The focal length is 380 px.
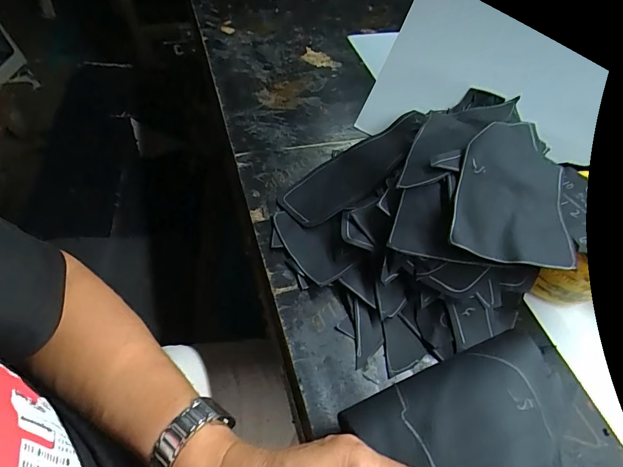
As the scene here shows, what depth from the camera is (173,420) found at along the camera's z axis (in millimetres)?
241

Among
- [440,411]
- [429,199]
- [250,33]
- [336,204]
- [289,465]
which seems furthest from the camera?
[250,33]

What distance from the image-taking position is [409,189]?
0.316 metres

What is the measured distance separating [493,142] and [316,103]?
0.249m

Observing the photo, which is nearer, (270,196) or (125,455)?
(125,455)

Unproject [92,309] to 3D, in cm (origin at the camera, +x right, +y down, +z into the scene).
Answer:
(-15.9, 5.5, 27.8)

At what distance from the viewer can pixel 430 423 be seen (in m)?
0.233

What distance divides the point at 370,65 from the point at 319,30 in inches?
4.75

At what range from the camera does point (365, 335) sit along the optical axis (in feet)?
1.065

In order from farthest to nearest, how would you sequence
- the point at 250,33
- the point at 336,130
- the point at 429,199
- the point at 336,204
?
the point at 250,33
the point at 336,130
the point at 336,204
the point at 429,199

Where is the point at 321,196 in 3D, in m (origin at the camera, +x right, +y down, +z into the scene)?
(0.010, -0.038, 0.396)

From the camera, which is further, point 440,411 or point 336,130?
point 336,130

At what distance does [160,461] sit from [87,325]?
0.341 feet

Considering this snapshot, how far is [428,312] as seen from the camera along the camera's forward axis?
334 mm

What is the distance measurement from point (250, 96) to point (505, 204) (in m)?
0.349

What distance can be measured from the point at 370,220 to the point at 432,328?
0.106m

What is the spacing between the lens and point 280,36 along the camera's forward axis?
56.7 centimetres

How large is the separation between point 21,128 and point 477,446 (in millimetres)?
1791

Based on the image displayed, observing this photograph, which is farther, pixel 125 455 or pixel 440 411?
pixel 125 455

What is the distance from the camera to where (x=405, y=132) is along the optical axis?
1.333 feet

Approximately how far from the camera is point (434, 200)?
0.314 meters

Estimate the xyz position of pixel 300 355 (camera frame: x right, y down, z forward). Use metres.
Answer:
(-0.009, 0.098, 0.310)

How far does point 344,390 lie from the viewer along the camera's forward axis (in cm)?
30.0
